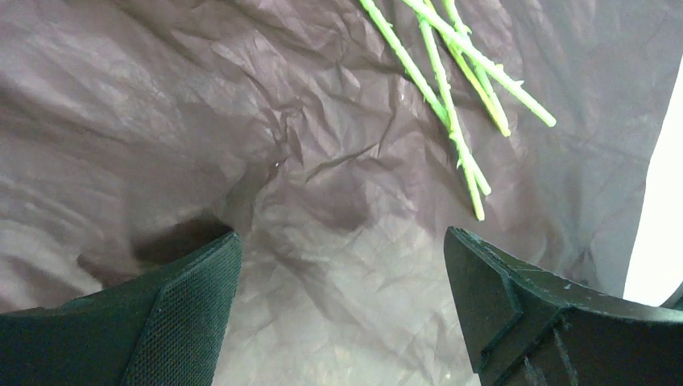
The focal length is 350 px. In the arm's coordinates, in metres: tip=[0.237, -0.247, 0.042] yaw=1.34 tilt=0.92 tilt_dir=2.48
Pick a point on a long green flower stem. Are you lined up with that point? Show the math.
Long green flower stem: pixel (494, 70)
Going straight down, the gripper lands at: (321, 229)
Error right in the image ≈ 0.093 m
Error up in the image ≈ 0.085 m
Image right, in the arm's axes = (cos(yaw), sin(yaw)) = (cos(1.34), sin(1.34)) = (0.229, 0.973)
Image up, in the arm's axes = (-sin(yaw), cos(yaw)) = (-0.973, 0.229)
Move = error right × image right + error up × image up = 0.093 × (0.229, 0.973) + 0.085 × (-0.973, 0.229) = (-0.061, 0.110) m
Target = tip + move = (0.237, -0.247) + (-0.061, 0.110) = (0.176, -0.137) m
Distance to move = √((-0.061)² + 0.110²) = 0.126 m
Lined up (within 0.02 m)? 0.126 ≥ 0.02, so no
